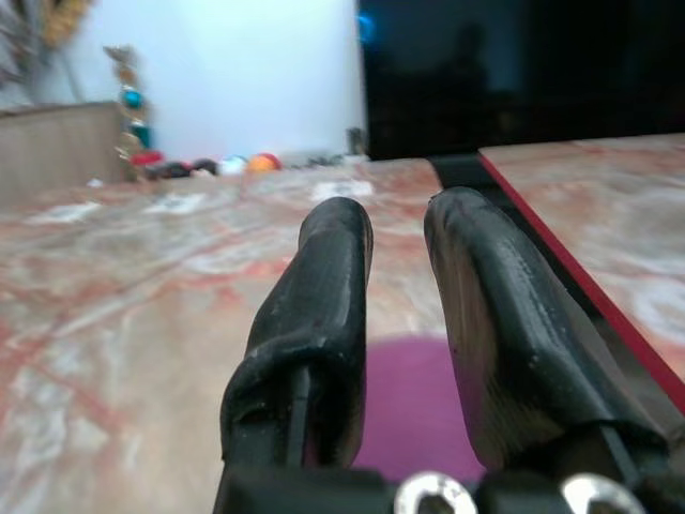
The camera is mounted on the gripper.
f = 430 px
Would the spot at (534, 207) be farther from the viewpoint than the spot at (11, 145)? -> Nope.
Tell me the distance between the camera and the spot at (602, 270). Give it in centimeters. -> 35 cm.
How far from the camera would you say the spot at (632, 316) is in centimeters? -> 29 cm.
